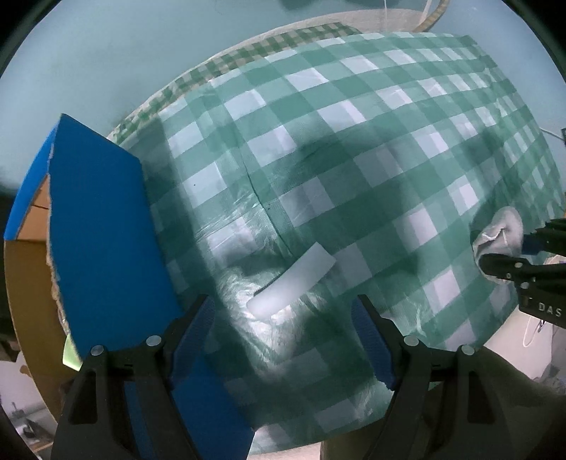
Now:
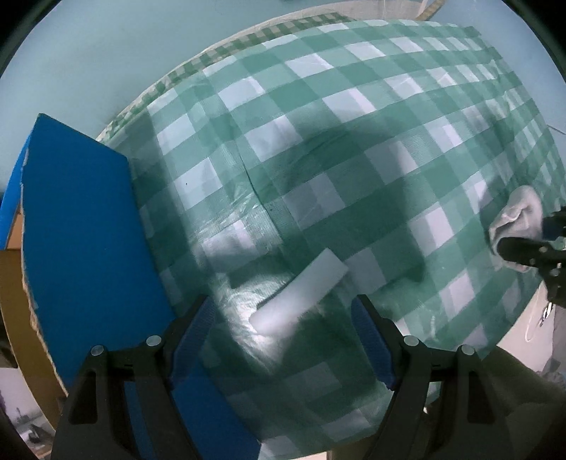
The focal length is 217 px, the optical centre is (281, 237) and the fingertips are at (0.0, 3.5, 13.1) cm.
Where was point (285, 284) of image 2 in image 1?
[280, 274]
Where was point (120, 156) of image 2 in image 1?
[133, 158]
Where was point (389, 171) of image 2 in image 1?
[376, 176]
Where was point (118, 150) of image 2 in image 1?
[131, 153]
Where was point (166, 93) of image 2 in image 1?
[177, 102]
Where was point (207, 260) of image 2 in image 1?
[211, 253]
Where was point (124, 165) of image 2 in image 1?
[137, 167]
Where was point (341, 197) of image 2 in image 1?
[331, 199]
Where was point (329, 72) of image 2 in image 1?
[325, 85]
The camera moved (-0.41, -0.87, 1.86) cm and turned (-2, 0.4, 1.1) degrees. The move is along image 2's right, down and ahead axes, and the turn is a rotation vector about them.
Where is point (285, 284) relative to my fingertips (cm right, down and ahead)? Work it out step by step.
In image 1: (280, 274)
Lens distortion: small
With the camera's turn undone = (280, 274) rotated by (2, -0.4, -1.1) degrees = (279, 266)
Parallax in y = 266 - 284 = -18 px
Pixels from centre = 266 - 237 = 29 px
Depth = (focal length * move down - pixels from centre * move ahead) / parallax = (217 * (-0.87) - 29 * 1.86) / (-18) = (-188.79 - 53.94) / (-18) = -242.73 / (-18) = 13.5 cm
Right of the camera = (x - centre x) * depth / focal length = (285 - 281) * 13.5 / 217 = 0.2 cm
Down from the camera = (y - centre y) * depth / focal length = (284 - 237) * 13.5 / 217 = 2.9 cm
From the fingertips = (right, down, depth) - fingertips = (0.2, 2.9, 13.5) - (0.0, 3.5, 13.1) = (0.2, -0.6, 0.4) cm
Would closing now pinch that exact spot? maybe
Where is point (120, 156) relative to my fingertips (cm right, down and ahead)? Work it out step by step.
In image 1: (133, 158)
Lens distortion: too large to triangulate
Depth by eye ≈ 14.9 cm
Right of the camera ≈ -14.9 cm
Down from the camera ≈ -7.6 cm
From the fingertips = (right, down, depth) - fingertips = (-14.9, -7.6, 14.9) - (0.0, 3.5, 13.1) = (-14.9, -11.1, 1.8) cm
Would closing now pinch that exact spot? no
